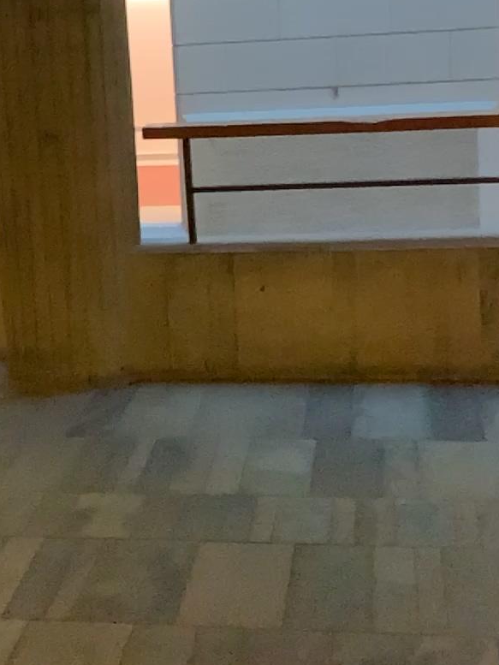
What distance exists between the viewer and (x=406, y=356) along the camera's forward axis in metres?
4.91

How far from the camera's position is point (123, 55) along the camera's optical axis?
4851 mm

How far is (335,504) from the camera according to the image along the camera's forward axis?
388cm

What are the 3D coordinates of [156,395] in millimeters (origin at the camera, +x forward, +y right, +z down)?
(4900, -333, 223)

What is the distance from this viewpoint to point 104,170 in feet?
15.9

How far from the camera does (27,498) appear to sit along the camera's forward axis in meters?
3.99

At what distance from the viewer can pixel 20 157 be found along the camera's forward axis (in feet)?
15.4

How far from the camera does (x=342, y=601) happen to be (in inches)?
131

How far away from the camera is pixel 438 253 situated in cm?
493

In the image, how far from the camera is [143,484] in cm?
407
